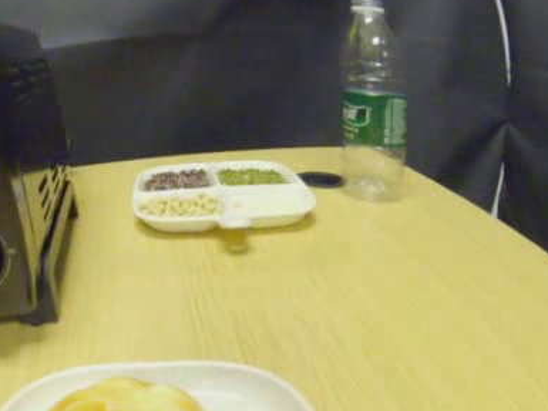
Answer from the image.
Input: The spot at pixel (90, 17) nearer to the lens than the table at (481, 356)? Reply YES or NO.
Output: NO
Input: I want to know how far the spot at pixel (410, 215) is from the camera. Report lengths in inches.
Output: roughly 16.6in
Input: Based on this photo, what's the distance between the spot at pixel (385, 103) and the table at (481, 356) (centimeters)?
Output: roughly 26.3cm
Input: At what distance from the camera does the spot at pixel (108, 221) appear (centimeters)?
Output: roughly 38.2cm
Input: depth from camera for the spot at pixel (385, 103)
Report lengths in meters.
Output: roughly 0.407m
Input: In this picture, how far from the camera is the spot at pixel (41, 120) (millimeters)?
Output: roughly 296mm
